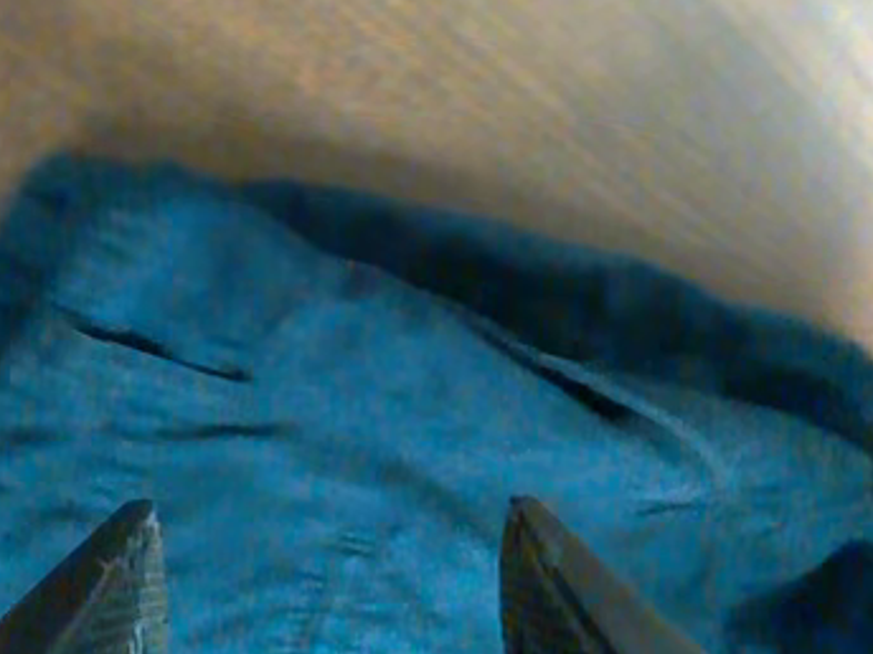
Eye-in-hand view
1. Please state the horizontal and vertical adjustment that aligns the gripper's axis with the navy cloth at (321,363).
Left by 0.4 cm, down by 5.2 cm
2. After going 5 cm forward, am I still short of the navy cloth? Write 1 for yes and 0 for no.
1
